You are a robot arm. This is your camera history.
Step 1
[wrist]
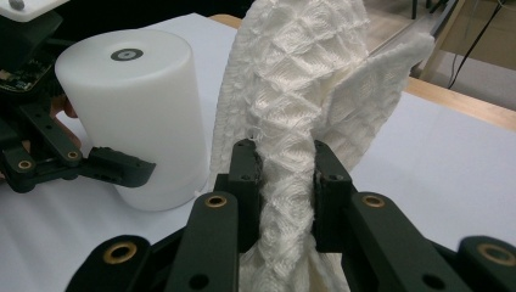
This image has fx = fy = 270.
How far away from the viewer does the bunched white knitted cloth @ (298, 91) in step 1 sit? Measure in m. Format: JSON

{"value_m": 0.093}

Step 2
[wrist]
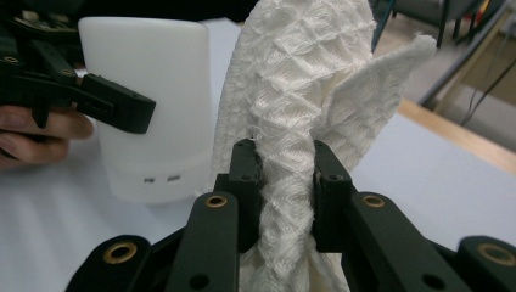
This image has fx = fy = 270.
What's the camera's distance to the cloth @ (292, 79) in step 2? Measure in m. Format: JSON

{"value_m": 0.094}

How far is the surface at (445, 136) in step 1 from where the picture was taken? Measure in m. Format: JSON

{"value_m": 0.304}

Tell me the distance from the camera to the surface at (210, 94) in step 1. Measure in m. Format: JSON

{"value_m": 0.356}

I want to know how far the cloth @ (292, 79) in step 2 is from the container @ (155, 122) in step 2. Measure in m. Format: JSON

{"value_m": 0.111}

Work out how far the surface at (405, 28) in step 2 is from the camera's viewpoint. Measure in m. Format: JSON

{"value_m": 2.929}

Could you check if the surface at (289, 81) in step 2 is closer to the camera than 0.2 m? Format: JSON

{"value": true}

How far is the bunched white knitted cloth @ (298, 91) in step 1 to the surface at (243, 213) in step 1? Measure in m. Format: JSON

{"value_m": 0.045}

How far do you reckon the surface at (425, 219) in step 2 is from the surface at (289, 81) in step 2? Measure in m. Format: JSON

{"value_m": 0.251}

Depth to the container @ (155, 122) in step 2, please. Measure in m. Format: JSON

{"value_m": 0.172}

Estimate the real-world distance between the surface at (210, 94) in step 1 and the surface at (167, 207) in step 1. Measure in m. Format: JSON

{"value_m": 0.181}

